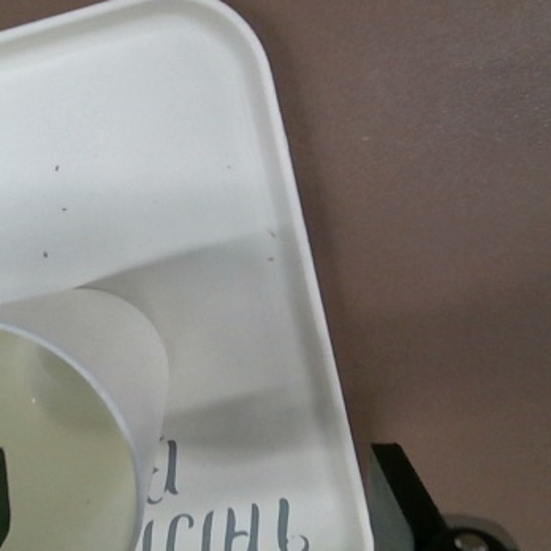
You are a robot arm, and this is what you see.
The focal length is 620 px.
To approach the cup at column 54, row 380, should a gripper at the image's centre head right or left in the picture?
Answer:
left
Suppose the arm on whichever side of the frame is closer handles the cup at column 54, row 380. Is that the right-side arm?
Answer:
no
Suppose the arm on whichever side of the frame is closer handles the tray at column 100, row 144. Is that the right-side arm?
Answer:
no
